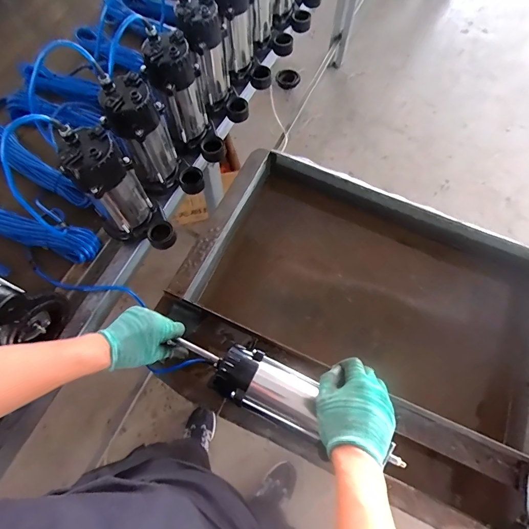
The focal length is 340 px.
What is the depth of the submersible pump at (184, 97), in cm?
72.2
